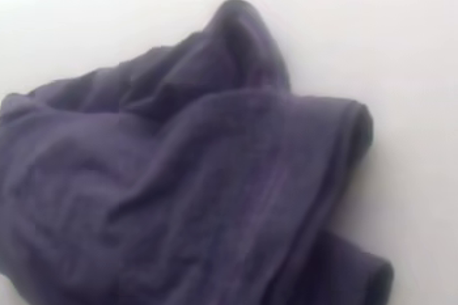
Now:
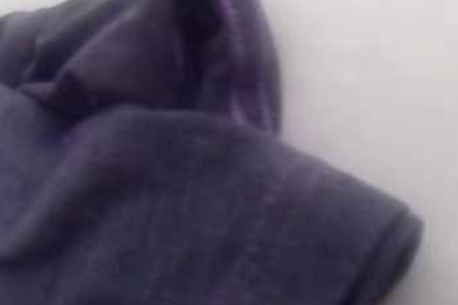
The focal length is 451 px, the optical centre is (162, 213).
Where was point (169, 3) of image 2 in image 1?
[222, 36]
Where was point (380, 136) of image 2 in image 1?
[344, 85]
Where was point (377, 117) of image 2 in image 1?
[341, 76]
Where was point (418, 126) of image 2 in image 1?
[360, 75]
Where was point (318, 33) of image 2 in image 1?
[306, 45]
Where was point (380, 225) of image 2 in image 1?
[344, 104]
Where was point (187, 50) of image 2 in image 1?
[243, 62]
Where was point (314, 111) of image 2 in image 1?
[311, 83]
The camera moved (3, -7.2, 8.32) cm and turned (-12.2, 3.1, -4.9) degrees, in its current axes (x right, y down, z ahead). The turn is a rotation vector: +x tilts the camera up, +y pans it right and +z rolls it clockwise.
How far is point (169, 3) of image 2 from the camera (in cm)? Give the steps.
Same point in image 1: (222, 36)
Lens distortion: too large to triangulate
Depth by eye ≈ 10.5 cm
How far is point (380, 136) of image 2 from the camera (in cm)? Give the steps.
Same point in image 1: (344, 85)
Lens distortion: too large to triangulate
Depth by eye ≈ 9.1 cm
